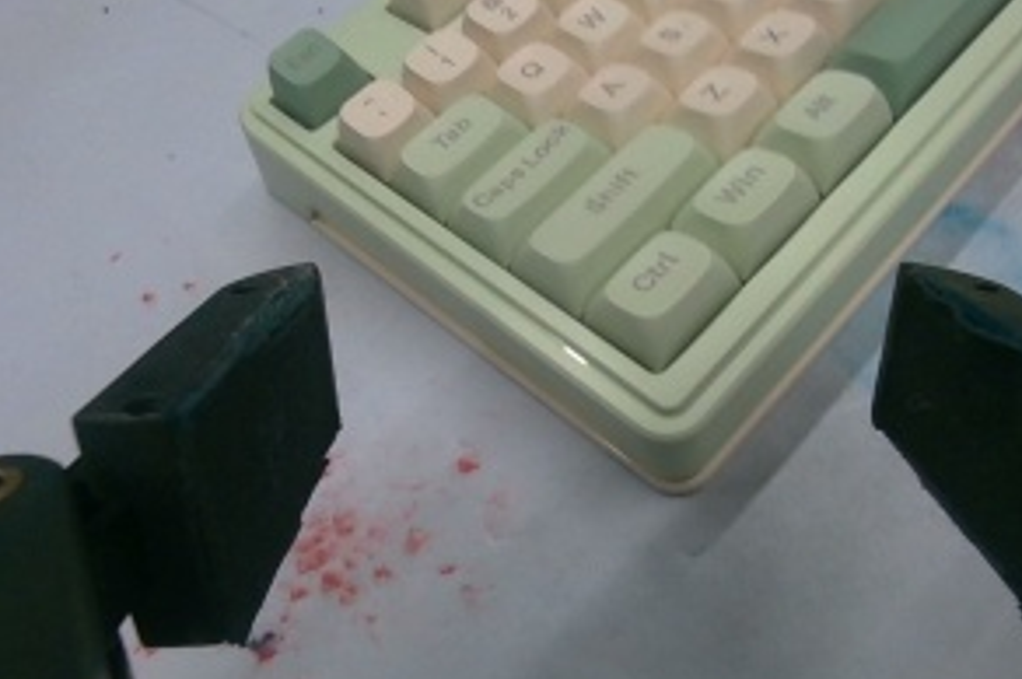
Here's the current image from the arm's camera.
[request] The Ctrl key at 673,285 — how wide is it in reality in mm?
[reply] 22 mm
